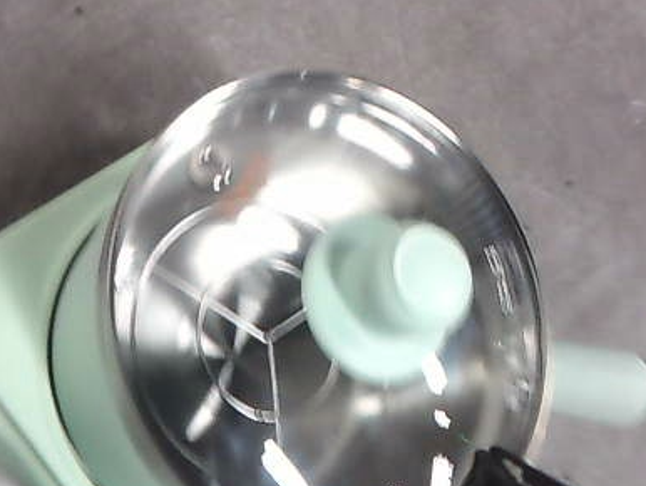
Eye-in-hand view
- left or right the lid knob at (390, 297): right
